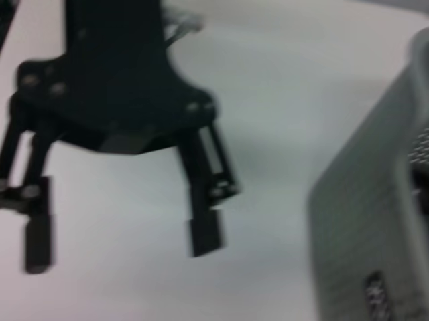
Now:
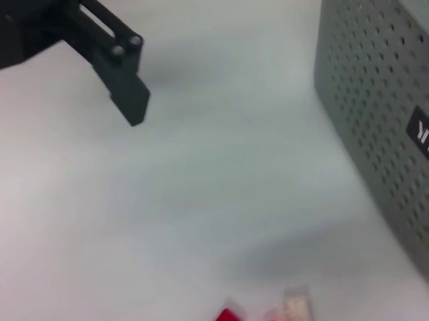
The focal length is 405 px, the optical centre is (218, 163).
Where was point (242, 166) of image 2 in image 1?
[228, 242]
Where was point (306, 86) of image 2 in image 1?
[300, 196]
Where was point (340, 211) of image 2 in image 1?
[290, 311]
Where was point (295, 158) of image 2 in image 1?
[271, 253]
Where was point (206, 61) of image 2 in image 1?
[230, 139]
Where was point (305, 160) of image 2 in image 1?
[278, 257]
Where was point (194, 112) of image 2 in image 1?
hidden
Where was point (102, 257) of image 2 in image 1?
[87, 273]
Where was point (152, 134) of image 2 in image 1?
[166, 182]
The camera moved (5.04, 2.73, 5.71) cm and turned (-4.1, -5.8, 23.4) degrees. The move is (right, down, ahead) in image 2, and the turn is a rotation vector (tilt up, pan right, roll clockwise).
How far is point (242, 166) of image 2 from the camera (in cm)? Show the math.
In image 1: (228, 242)
Lens distortion: small
Without the rotation = (228, 242) rotated by (4.1, 5.8, -23.4) degrees = (293, 195)
Shift in x = 293 - 242 = 51 px
Pixels from centre = 293 - 218 = 75 px
Depth = (focal length * move right - pixels from centre * move ahead) / shift = (405 * 5.04 - 75 * 5.71) / 51 = (2041.2 - 428.25) / 51 = 1612.95 / 51 = 31.6 cm
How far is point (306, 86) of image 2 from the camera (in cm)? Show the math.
In image 1: (300, 196)
Lens distortion: small
Without the rotation = (300, 196) rotated by (4.1, 5.8, -23.4) degrees = (343, 124)
Shift in y = 124 - 86 = 38 px
Pixels from centre = 124 - 163 = -39 px
Depth = (focal length * move down - pixels from centre * move ahead) / shift = (405 * 2.73 - (-39) * 5.71) / 38 = (1105.65 - (-222.69)) / 38 = 1328.34 / 38 = 35.0 cm
